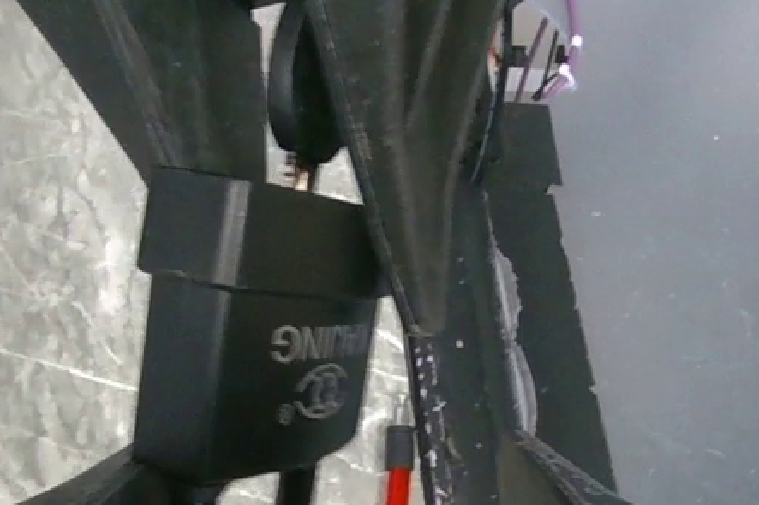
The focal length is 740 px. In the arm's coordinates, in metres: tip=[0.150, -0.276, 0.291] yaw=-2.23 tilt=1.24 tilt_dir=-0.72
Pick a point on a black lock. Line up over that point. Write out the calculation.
Black lock: pixel (257, 257)
Spot straight below the gripper: (344, 444)
Error right in the image ~ -0.020 m
Error up in the image ~ 0.016 m
Image right, in the arm's axes = (cos(yaw), sin(yaw)) = (cos(-2.23), sin(-2.23)) = (-0.612, -0.790)
Image up, in the arm's axes = (-sin(yaw), cos(yaw)) = (0.790, -0.612)
Move = error right * image right + error up * image up = -0.020 * (-0.612, -0.790) + 0.016 * (0.790, -0.612) = (0.025, 0.006) m
New position = tip + move = (0.150, -0.276) + (0.025, 0.006) = (0.175, -0.270) m
Distance to move = sqrt(0.025**2 + 0.006**2) = 0.026 m
Already lined up (within 0.02 m)? 0.026 >= 0.02, so no
